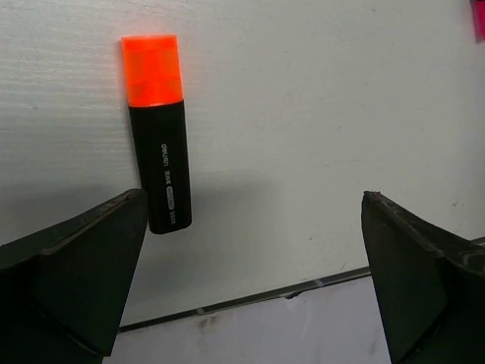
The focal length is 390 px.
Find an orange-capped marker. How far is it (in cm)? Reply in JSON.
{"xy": [150, 56], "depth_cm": 18.1}
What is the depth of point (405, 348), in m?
0.102
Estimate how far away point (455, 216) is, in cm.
35.7
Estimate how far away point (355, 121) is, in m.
0.268
